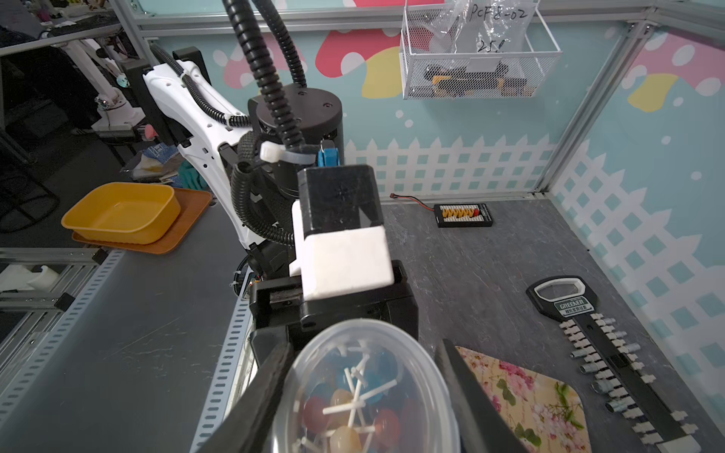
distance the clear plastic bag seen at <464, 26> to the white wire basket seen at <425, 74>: 5.3 in
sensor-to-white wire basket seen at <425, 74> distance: 17.8 in
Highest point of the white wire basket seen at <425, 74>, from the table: 16.2 in
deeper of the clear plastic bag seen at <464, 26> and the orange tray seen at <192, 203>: The orange tray
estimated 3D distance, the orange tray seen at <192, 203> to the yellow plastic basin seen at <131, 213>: 6.4 in
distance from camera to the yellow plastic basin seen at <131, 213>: 28.8 in
